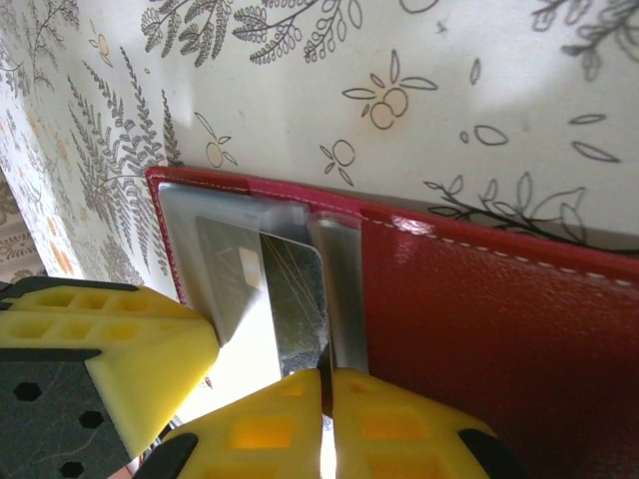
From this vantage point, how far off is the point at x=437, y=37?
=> 0.060 m
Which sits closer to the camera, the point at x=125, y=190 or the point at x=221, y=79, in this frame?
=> the point at x=221, y=79
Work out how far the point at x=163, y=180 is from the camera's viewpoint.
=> 0.135 m
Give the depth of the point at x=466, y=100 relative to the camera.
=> 0.061 m
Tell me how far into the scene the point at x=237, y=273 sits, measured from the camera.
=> 0.112 m
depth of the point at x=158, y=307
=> 0.136 m
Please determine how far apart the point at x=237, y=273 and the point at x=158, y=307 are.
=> 0.043 m
